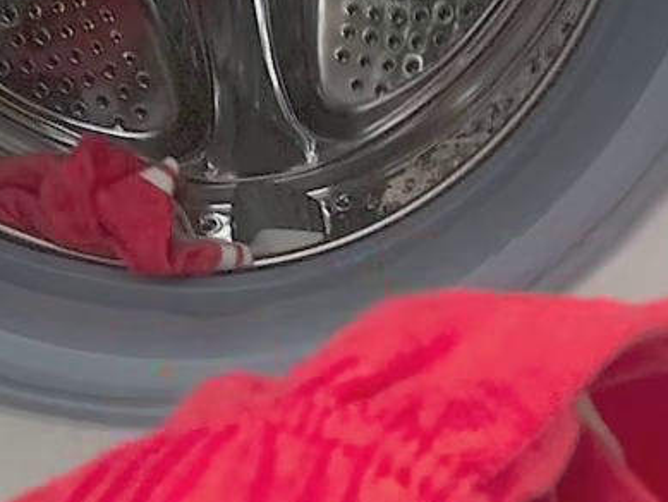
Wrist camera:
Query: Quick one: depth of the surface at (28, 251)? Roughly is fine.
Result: Roughly 31 cm.
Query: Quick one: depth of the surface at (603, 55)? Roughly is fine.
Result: Roughly 26 cm.
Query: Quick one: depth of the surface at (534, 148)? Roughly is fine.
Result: Roughly 28 cm.
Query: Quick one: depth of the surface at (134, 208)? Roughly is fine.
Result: Roughly 31 cm.
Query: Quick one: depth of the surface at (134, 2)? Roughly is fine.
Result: Roughly 56 cm.
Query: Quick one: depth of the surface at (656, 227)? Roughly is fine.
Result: Roughly 26 cm.
